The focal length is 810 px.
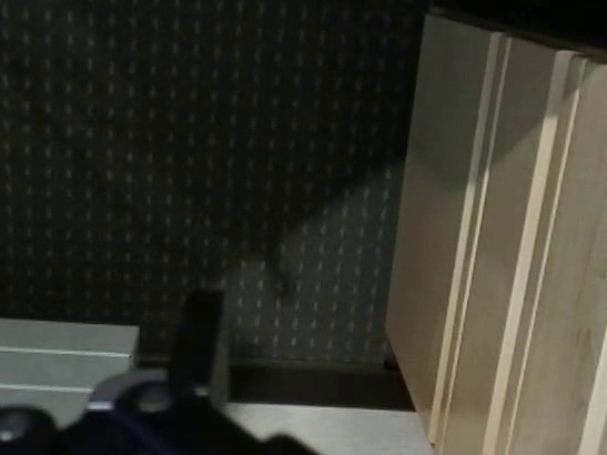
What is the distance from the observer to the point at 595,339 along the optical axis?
1.468 ft

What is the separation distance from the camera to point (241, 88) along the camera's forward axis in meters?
1.02

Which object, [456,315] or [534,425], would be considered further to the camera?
[456,315]

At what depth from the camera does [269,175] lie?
1.06 meters

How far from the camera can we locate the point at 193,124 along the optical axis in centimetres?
103.4

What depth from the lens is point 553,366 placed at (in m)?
0.50

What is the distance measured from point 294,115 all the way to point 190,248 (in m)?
0.23

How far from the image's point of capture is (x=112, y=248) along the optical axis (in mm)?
1079

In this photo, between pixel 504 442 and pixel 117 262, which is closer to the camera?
pixel 504 442

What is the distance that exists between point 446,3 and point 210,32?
0.29 m

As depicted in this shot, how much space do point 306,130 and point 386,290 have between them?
0.25 m

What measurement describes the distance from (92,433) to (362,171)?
0.96 metres

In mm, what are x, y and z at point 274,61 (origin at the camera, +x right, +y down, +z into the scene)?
(-36, -207, 1016)

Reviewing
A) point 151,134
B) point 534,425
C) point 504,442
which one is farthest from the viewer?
point 151,134

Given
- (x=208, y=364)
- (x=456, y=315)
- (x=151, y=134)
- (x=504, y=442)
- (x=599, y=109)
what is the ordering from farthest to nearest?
(x=151, y=134), (x=456, y=315), (x=504, y=442), (x=599, y=109), (x=208, y=364)

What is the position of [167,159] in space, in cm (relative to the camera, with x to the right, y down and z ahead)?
(-17.5, -8.8, 104.5)

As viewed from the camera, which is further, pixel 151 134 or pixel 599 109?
pixel 151 134

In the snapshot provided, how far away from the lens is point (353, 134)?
3.446 ft

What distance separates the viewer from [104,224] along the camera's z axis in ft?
3.51

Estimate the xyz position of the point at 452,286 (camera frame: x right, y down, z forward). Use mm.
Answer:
(135, 54, 739)

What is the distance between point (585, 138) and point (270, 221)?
638mm

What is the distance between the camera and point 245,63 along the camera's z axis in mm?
1015

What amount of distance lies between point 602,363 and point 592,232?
74 mm
